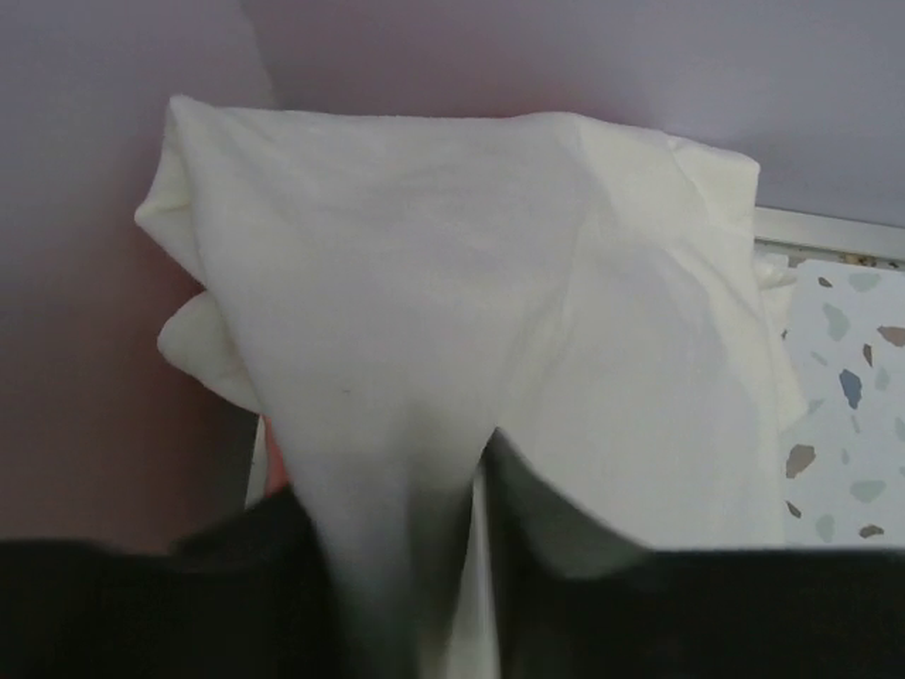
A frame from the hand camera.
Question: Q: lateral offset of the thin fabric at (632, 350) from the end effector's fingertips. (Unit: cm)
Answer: 7.6 centimeters right, more or less.

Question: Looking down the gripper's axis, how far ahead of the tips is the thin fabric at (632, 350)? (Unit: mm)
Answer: Estimated 62 millimeters.

